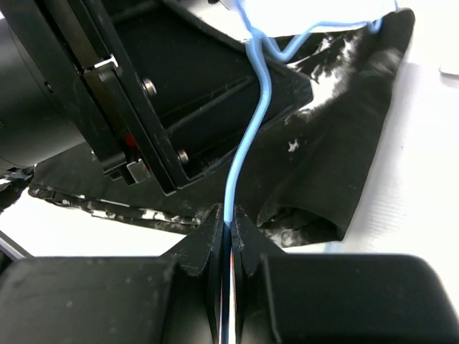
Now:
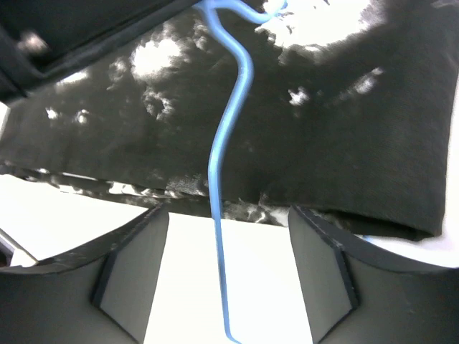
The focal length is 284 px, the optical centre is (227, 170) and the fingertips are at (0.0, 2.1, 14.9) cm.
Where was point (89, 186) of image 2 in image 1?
[122, 212]
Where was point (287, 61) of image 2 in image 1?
[289, 122]
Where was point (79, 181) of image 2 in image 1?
[114, 207]
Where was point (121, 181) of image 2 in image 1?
[154, 209]
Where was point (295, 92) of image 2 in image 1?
[292, 143]
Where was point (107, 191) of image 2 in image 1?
[140, 217]
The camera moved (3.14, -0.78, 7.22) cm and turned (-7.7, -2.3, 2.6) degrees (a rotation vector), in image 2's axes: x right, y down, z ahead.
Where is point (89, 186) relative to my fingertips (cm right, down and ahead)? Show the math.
Match in image 1: (122, 212)
Lens distortion: small
Corrected for the turn = (122, 212) rotated by (7.7, 2.3, -2.6) degrees = (137, 178)
Parallax in x = 137 - 89 = 48 px
Pixels from centre = 137 - 227 = -90 px
Depth = (focal length × move right - pixels from centre × move ahead) / parallax = (284 × 3.14 - (-90) × 7.22) / 48 = (891.76 - (-649.8)) / 48 = 1541.56 / 48 = 32.1 cm
Right of the camera = (x - centre x) × depth / focal length = (89 - 227) × 32.1 / 284 = -15.6 cm
Down from the camera = (y - centre y) × depth / focal length = (186 - 170) × 32.1 / 284 = 1.8 cm
Offset = (right, down, depth) - fingertips = (-15.6, 1.8, 32.1) - (0.0, 2.1, 14.9) = (-15.6, -0.3, 17.2) cm
If I closed now, would that point be between the fingertips? no
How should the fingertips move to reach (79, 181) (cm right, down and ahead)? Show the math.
Match in image 1: (114, 207)
Lens distortion: small
Corrected for the turn = (114, 207) rotated by (7.7, 2.3, -2.6) degrees = (129, 173)
Parallax in x = 129 - 79 = 50 px
Pixels from centre = 129 - 227 = -98 px
Depth = (focal length × move right - pixels from centre × move ahead) / parallax = (284 × 3.14 - (-98) × 7.22) / 50 = (891.76 - (-707.56)) / 50 = 1599.32 / 50 = 32.0 cm
Right of the camera ≈ -16.9 cm
Down from the camera ≈ 1.2 cm
Offset = (right, down, depth) - fingertips = (-16.9, 1.2, 32.0) - (0.0, 2.1, 14.9) = (-16.9, -0.9, 17.1) cm
If I closed now, would that point be between the fingertips? no
